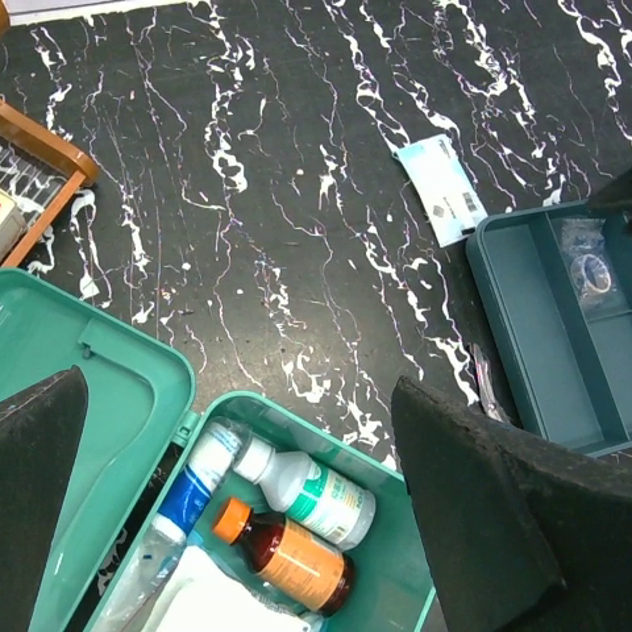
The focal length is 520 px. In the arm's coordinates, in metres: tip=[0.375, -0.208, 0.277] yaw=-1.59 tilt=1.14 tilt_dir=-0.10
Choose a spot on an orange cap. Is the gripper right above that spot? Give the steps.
Orange cap: pixel (232, 519)
Spot straight below the gripper: (197, 417)
Error right in the image ≈ 0.033 m
Error up in the image ≈ -0.061 m
Image right, in the arm's axes = (cos(yaw), sin(yaw)) = (cos(-1.59), sin(-1.59)) = (-0.019, -1.000)
Image up, in the arm's axes = (-sin(yaw), cos(yaw)) = (1.000, -0.019)
Move = error right × image right + error up × image up = 0.033 × (-0.019, -1.000) + (-0.061) × (1.000, -0.019) = (-0.062, -0.032) m
Goal = tip + move = (0.375, -0.208) + (-0.062, -0.032) = (0.313, -0.240) m
Distance to move = √((-0.062)² + (-0.032)²) = 0.070 m
Lined up (within 0.02 m)? 0.070 ≥ 0.02, so no
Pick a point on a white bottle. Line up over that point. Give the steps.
White bottle: pixel (314, 494)
Spot straight below the gripper: (197, 417)
Error right in the image ≈ 0.088 m
Error up in the image ≈ -0.044 m
Image right, in the arm's axes = (cos(yaw), sin(yaw)) = (cos(-1.59), sin(-1.59)) = (-0.019, -1.000)
Image up, in the arm's axes = (-sin(yaw), cos(yaw)) = (1.000, -0.019)
Move = error right × image right + error up × image up = 0.088 × (-0.019, -1.000) + (-0.044) × (1.000, -0.019) = (-0.046, -0.087) m
Goal = tip + move = (0.375, -0.208) + (-0.046, -0.087) = (0.329, -0.295) m
Distance to move = √((-0.046)² + (-0.087)²) = 0.098 m
Lined up before the move (within 0.02 m)? 0.098 ≥ 0.02, so no
